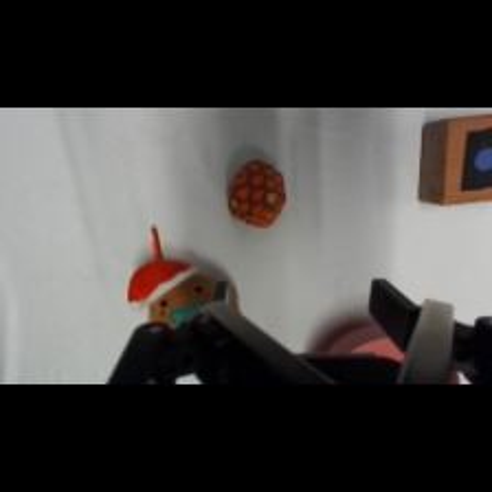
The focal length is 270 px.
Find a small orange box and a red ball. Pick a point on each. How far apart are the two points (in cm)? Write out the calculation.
Small orange box: pixel (455, 161), depth: about 27.7 cm
Red ball: pixel (258, 194), depth: about 25.9 cm
Offset in the image plane: about 21.1 cm
Depth offset = 27.7 - 25.9 = 1.8 cm
Distance = sqrt(offset in the image plane^2 + depth offset^2) = sqrt(21.1^2 + 1.8^2) = 21.2 cm
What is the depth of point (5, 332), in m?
0.342
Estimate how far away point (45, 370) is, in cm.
35.7
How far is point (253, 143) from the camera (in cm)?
30.1
